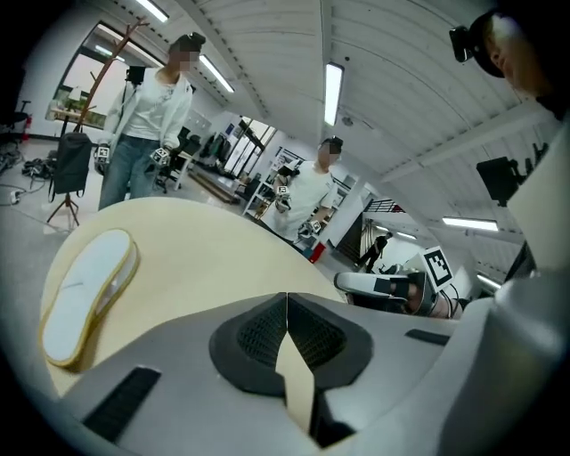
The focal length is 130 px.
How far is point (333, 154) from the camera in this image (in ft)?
3.259

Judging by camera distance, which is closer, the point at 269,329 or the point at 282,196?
the point at 269,329

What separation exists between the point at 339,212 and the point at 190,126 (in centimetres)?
510.2

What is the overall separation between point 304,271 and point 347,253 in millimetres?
5696

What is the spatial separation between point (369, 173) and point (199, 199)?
167.04 inches

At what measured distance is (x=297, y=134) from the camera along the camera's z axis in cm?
347.8

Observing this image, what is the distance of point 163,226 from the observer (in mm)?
344

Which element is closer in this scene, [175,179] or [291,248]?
[291,248]

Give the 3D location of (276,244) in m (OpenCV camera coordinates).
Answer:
(-0.060, 0.096, 0.789)

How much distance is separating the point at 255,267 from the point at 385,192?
405.1 centimetres

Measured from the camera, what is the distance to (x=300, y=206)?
1.101m

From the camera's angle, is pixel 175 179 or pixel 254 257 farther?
pixel 175 179

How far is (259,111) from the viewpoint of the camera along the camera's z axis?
3.180 meters

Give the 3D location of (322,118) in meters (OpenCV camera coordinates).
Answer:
(0.722, -2.191, 2.224)

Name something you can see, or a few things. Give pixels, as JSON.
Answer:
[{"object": "slipper", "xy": [89, 294]}]

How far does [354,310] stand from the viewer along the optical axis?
8.4cm

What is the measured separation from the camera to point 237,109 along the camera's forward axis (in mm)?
3667

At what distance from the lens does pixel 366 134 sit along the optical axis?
7.042 feet
